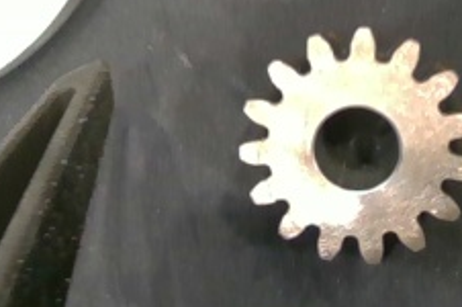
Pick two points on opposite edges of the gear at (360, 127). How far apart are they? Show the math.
Actual size: about 4.0 cm
Edges: (351, 236), (370, 30)
Size in the image = sqrt((370 - 351)^2 + (236 - 30)^2) = 207 px
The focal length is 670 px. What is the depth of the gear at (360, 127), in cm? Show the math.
Depth = focal length * actual size / size in the image = 670 * 4.0 / 207 = 12.9 cm
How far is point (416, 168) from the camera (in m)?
0.125
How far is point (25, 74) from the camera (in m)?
0.153
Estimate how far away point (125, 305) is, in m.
0.157
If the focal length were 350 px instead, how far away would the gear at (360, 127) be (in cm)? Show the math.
Depth = focal length * actual size / size in the image = 350 * 4.0 / 207 = 6.8 cm
